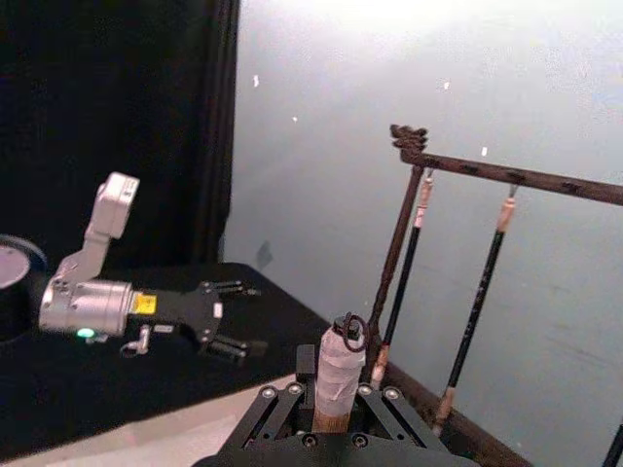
Prompt: Guess how far point x=132, y=439 is from the lens. Measure in mm.
Response: 408 millimetres

Prompt: Which one is deeper in the image, point x=392, y=194 or point x=475, y=146?
Response: Point x=392, y=194

Prompt: Which of the two, point x=607, y=365 or point x=371, y=134, is further from the camera?
Response: Point x=371, y=134

Prompt: What is the Euclidean distance between point x=392, y=194 and point x=475, y=146, in mm?
Response: 154 millimetres

Prompt: Estimate the distance that separates point x=520, y=418 and point x=132, y=439. Measure in mm.
Response: 463 millimetres

Prompt: Give me the difference in range between point x=520, y=418 and point x=26, y=330, the first being farther. Measure in mm.
Response: 112 millimetres

